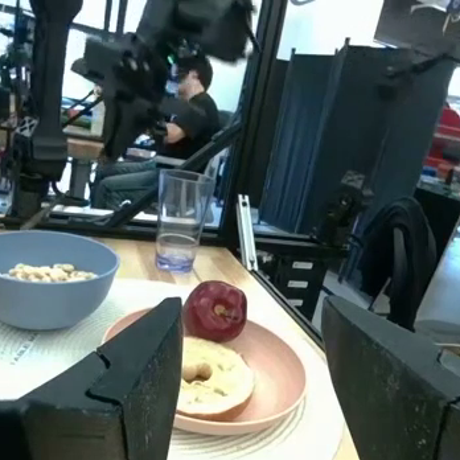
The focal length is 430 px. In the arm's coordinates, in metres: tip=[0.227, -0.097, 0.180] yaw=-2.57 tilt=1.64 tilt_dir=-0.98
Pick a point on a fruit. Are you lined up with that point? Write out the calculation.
Fruit: pixel (214, 309)
Where the gripper would land if it went straight down: below the picture
Gap right in the picture: about 0.015 m
Gap up in the picture: about 0.291 m
Picture right, in the arm's axes = (cos(yaw), sin(yaw)) = (cos(-2.57), sin(-2.57)) = (-0.841, -0.541)
Picture up, in the arm's axes = (-sin(yaw), cos(yaw)) = (0.541, -0.841)
Move = gap right * picture right + gap up * picture up = 0.015 * (-0.841, -0.541) + 0.291 * (0.541, -0.841) = (0.145, -0.253) m
Target = tip + move = (0.227, -0.097) + (0.145, -0.253) = (0.372, -0.350) m
Length of the move = sqrt(0.145^2 + (-0.253)^2) = 0.292 m
Lined up (within 0.02 m)? 0.292 >= 0.02, so no
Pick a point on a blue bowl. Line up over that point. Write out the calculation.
Blue bowl: pixel (35, 306)
Where the gripper would land if it went straight down: below the picture
Gap right in the picture: about -0.150 m
Gap up in the picture: about 0.258 m
Picture right, in the arm's axes = (cos(yaw), sin(yaw)) = (cos(-2.57), sin(-2.57)) = (-0.841, -0.541)
Picture up, in the arm's axes = (-sin(yaw), cos(yaw)) = (0.541, -0.841)
Move = gap right * picture right + gap up * picture up = -0.150 * (-0.841, -0.541) + 0.258 * (0.541, -0.841) = (0.266, -0.136) m
Target = tip + move = (0.227, -0.097) + (0.266, -0.136) = (0.493, -0.233) m
Length of the move = sqrt(0.266^2 + (-0.136)^2) = 0.299 m
Already lined up (within 0.02 m)? 0.299 >= 0.02, so no
